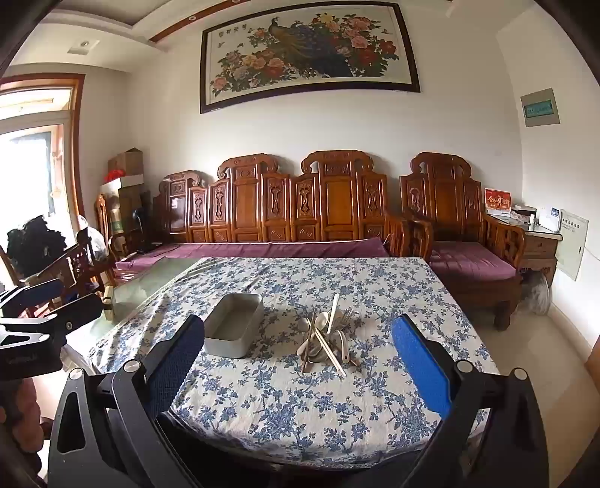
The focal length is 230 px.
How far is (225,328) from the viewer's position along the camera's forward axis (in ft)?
1.92

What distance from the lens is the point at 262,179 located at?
1.70 meters

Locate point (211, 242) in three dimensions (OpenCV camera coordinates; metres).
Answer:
(-0.734, -0.093, 1.849)

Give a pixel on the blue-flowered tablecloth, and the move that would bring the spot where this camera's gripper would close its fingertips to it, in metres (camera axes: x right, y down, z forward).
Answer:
(300, 398), offset (0.003, 0.234, 0.241)

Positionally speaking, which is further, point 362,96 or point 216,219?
point 216,219

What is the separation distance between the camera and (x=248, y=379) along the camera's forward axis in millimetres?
420

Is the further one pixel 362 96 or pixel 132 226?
pixel 132 226

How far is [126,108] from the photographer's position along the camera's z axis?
1731 mm

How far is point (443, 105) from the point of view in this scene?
125.2cm

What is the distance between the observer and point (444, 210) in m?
1.43

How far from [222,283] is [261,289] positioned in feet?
0.57

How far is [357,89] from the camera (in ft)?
4.51

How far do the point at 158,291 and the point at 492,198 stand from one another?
7.304 feet

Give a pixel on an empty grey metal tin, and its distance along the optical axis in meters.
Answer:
(234,325), 0.601 meters

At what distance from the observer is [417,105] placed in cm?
131.3

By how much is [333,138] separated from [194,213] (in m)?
1.32

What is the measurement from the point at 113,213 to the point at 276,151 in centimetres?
163.5

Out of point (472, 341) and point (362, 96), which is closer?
point (472, 341)

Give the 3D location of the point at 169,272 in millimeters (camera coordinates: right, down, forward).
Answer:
(-623, 91, 988)
